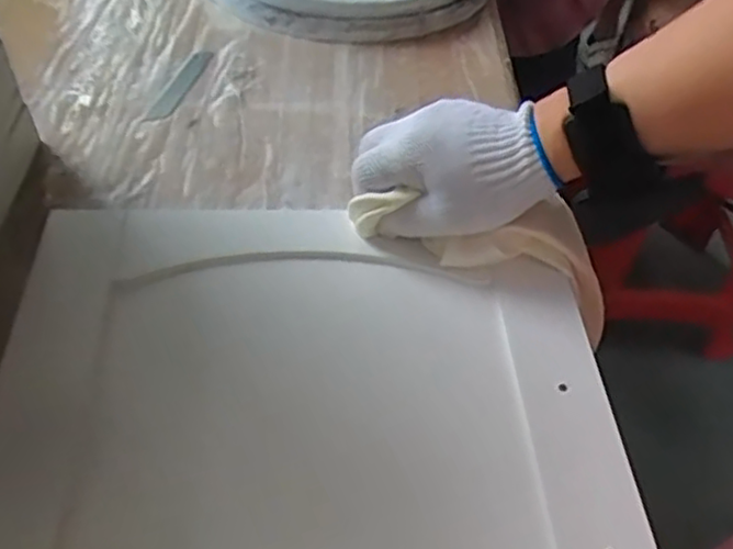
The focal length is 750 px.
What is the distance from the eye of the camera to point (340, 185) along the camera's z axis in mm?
549

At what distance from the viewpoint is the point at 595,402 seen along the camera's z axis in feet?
1.40

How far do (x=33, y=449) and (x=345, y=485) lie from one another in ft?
0.58

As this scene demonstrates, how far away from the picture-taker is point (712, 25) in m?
0.38

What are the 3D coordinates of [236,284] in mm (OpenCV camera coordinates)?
(-83, 7, 478)

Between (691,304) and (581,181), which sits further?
(691,304)

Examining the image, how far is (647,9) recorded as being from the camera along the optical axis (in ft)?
3.95

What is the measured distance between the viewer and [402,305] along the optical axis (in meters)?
0.48

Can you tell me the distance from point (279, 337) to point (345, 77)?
0.27m

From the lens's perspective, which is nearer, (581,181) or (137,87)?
(581,181)

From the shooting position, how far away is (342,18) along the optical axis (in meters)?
0.67

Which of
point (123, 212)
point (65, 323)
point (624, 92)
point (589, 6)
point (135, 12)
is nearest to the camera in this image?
point (624, 92)

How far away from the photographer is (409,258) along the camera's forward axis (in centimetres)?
49.6

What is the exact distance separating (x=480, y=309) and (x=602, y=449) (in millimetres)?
113

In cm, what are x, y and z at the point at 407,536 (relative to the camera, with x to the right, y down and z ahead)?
(2.3, 14.7, 42.2)

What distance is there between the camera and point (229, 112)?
598 mm

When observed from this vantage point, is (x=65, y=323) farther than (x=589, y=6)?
No

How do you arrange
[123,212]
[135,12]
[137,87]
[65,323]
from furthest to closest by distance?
1. [135,12]
2. [137,87]
3. [123,212]
4. [65,323]

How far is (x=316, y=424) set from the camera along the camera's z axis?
1.524 feet

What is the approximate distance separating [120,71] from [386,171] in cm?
29.6

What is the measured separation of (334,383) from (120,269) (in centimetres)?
15.2

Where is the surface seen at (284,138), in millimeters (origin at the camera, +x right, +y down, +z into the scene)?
(-63, -105, 581)

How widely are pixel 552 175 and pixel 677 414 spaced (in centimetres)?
106.0
